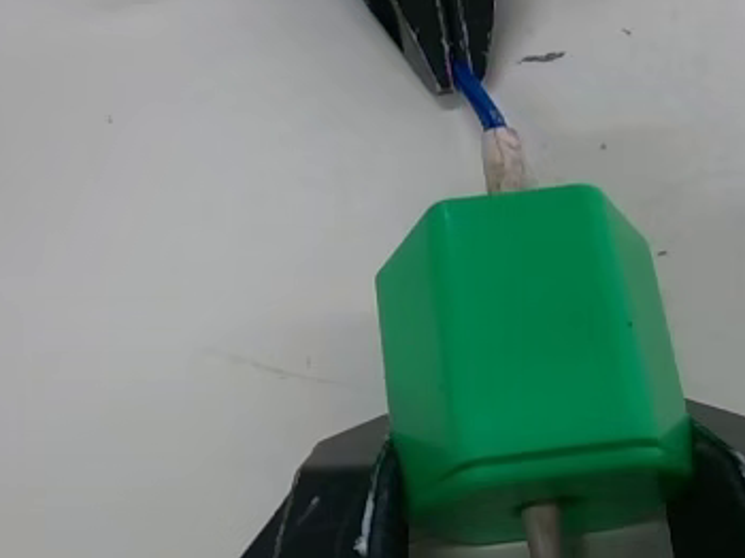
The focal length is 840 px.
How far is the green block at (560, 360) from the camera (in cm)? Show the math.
Real span ≈ 3.0 cm
Opposite edges: (385, 382), (671, 347)
Span in pixels = √((671 - 385)² + (382 - 347)²) = 288 px
Depth = focal length · real span / span in pixels = 840 · 3.0 / 288 = 8.8 cm
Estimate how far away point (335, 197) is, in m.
0.117
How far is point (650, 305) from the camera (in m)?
0.086
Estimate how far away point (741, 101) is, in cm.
11.7
